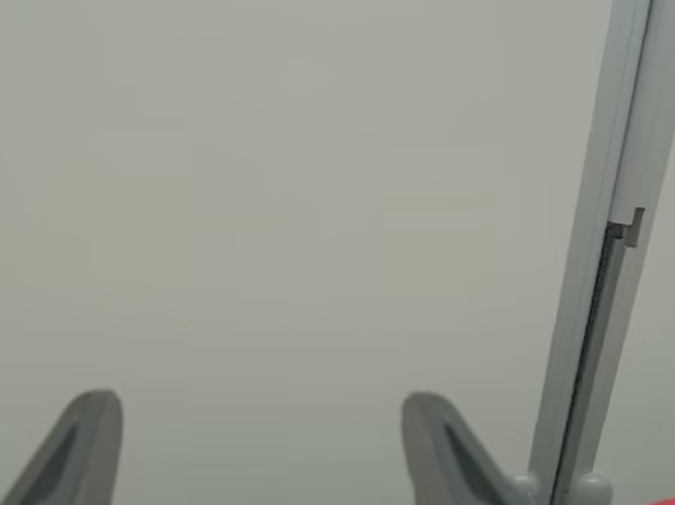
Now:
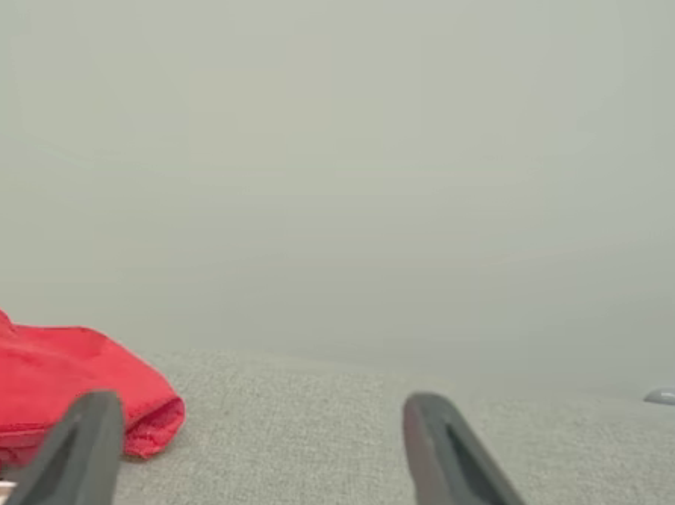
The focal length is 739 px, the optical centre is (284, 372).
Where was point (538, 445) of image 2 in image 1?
out of view
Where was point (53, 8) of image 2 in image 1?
out of view
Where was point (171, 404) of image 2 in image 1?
out of view
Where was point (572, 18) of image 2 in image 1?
[377, 131]
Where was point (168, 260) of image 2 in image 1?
[0, 396]
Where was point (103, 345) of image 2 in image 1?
out of view
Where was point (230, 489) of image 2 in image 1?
out of view
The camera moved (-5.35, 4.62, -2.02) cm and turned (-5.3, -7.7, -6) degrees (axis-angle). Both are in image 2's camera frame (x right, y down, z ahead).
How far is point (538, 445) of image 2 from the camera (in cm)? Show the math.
In image 1: out of view, so can't triangulate
Depth ≈ 37.1 cm
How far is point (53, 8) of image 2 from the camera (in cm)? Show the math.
In image 1: out of view, so can't triangulate
Depth ≈ 65.2 cm
